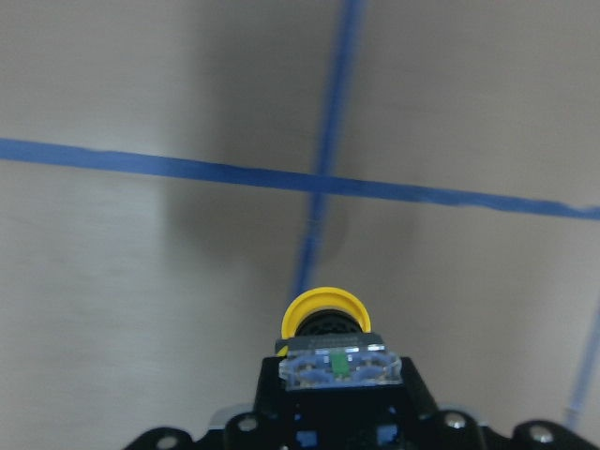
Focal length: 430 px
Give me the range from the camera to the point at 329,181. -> I'd say 262 mm.
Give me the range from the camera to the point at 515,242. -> I'd say 309 mm.
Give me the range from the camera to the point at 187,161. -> I'd say 238 mm.
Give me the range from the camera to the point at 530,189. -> I'd say 303 mm.
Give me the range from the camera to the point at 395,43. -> I'd say 254 mm.
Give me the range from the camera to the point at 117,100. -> I'd say 222 mm.
